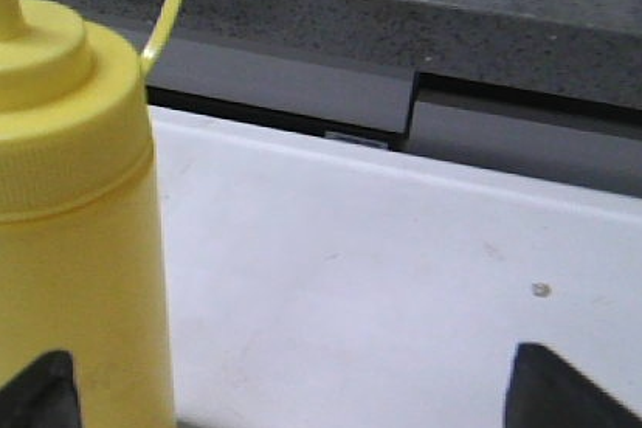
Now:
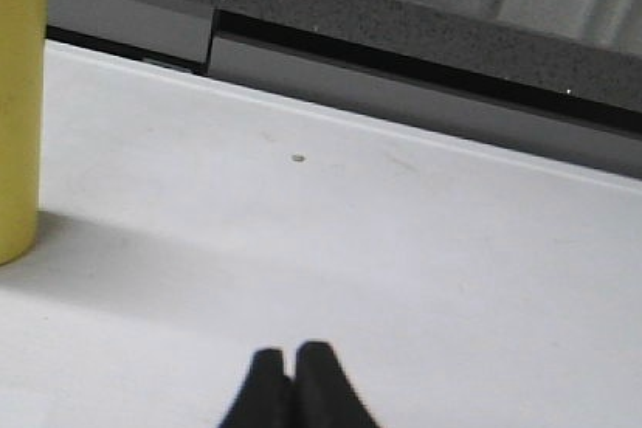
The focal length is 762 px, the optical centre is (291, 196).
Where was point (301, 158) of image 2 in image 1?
[546, 290]
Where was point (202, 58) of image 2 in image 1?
[400, 127]
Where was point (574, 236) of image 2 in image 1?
out of view
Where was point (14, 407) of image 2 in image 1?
out of view
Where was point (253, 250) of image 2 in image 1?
out of view
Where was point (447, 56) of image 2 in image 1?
out of view
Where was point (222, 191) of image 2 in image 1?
[434, 364]
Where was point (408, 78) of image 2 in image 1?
out of view
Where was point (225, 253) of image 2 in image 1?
out of view
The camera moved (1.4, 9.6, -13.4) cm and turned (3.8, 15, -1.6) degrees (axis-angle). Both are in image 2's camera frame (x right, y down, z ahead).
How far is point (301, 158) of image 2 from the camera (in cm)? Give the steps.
Match in image 1: (546, 290)
Lens distortion: small
Without the rotation = (546, 290) rotated by (-3.8, -15, 1.6) degrees = (336, 340)
Disparity in y = 340 - 158 = 182 px
Pixels from centre = 340 - 196 = 144 px
Depth = (focal length * move down - pixels from centre * move ahead) / disparity = (762 * 9.6 - 144 * (-13.4)) / 182 = (7315.2 - (-1929.6)) / 182 = 9244.8 / 182 = 50.8 cm
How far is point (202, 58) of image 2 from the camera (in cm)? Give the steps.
Match in image 1: (400, 127)
Lens distortion: small
Without the rotation = (400, 127) rotated by (-3.8, -15, 1.6) degrees = (200, 178)
Disparity in y = 178 - 58 = 120 px
Pixels from centre = 178 - 196 = -18 px
Depth = (focal length * move down - pixels from centre * move ahead) / disparity = (762 * 9.6 - (-18) * (-13.4)) / 120 = (7315.2 - 241.2) / 120 = 7074 / 120 = 59.0 cm
